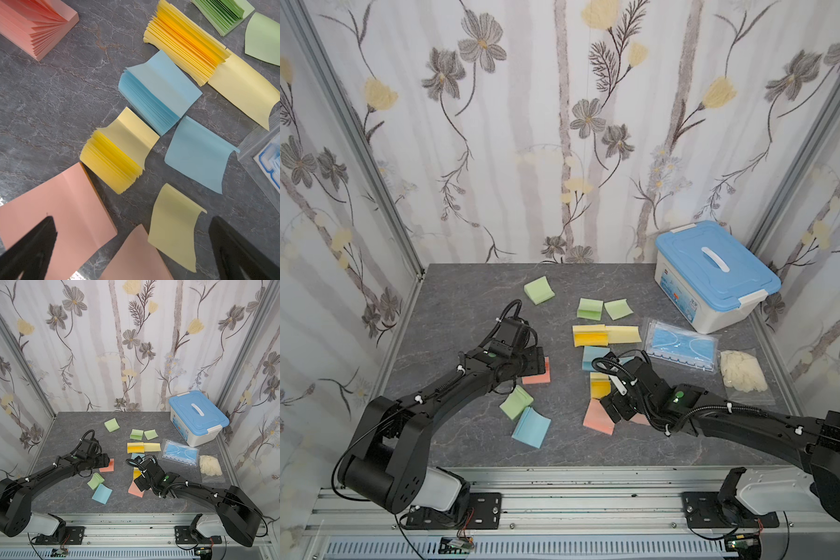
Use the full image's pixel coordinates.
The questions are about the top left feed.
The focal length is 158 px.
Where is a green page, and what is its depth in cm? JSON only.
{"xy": [267, 38], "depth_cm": 27.5}
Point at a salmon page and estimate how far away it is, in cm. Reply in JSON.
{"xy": [134, 256], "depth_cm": 16.3}
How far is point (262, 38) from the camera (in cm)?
27.4
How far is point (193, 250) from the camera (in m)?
0.164
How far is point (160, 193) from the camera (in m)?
0.182
